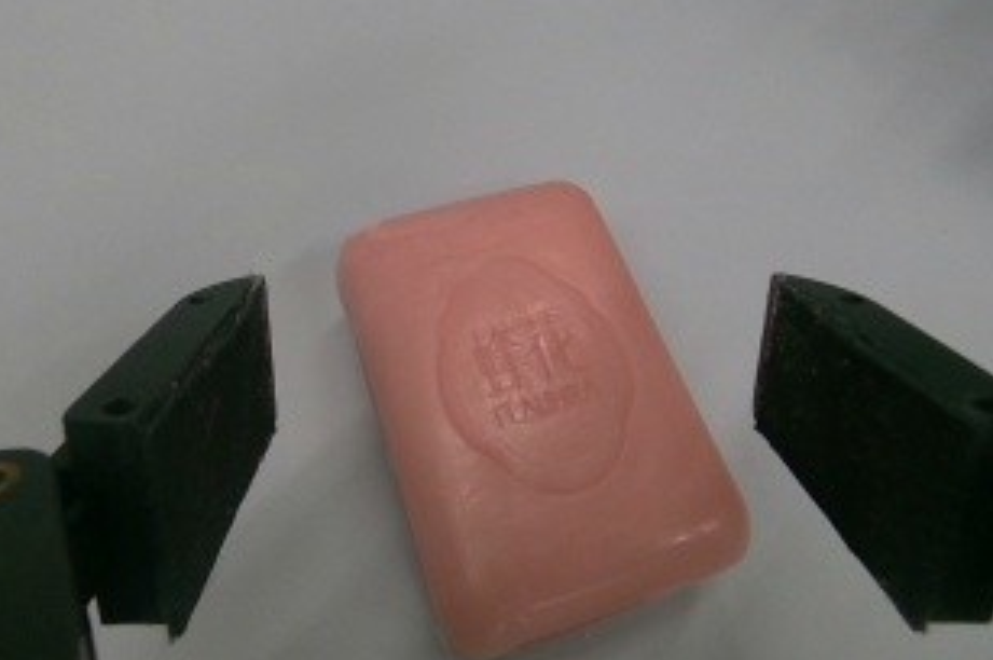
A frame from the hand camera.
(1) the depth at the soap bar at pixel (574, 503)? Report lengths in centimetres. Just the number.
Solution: 11
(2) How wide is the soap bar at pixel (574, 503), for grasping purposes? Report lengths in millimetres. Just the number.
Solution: 50
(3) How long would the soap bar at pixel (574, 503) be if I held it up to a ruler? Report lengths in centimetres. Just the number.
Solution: 7
